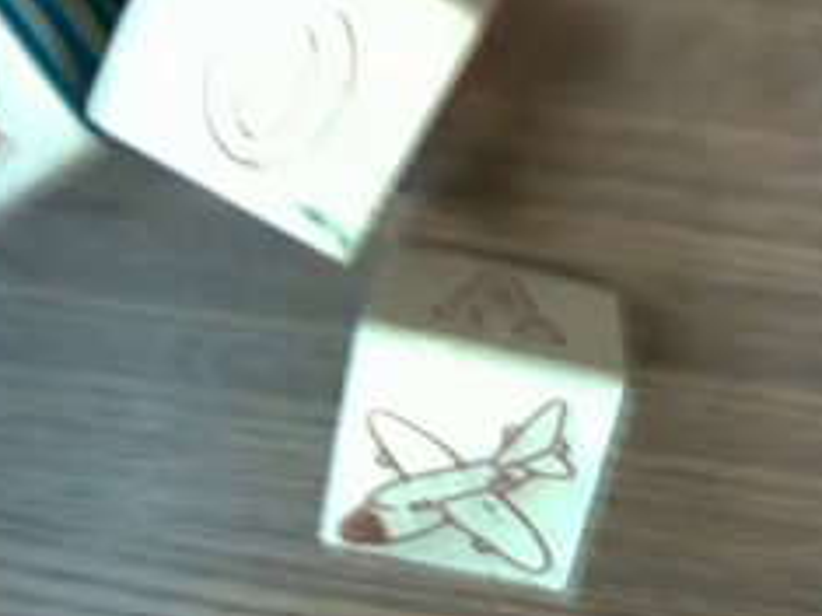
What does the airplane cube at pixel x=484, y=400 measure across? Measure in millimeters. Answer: Around 30 mm across.
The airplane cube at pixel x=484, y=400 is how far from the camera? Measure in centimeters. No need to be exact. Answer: I'd estimate 12 cm.
